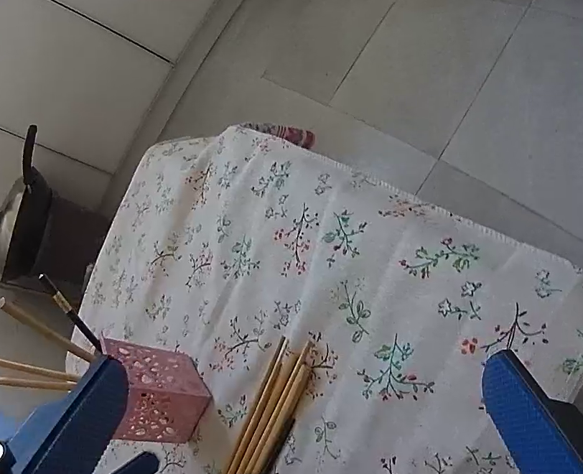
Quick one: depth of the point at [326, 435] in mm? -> The camera is separated from the point at [326, 435] by 289 mm.
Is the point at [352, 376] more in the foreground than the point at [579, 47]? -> Yes
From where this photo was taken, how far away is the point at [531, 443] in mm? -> The point at [531, 443] is at a depth of 79 mm.
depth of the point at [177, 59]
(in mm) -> From the viewpoint of this photo, the point at [177, 59] is 1276 mm away.
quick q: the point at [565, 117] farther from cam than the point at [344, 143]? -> No
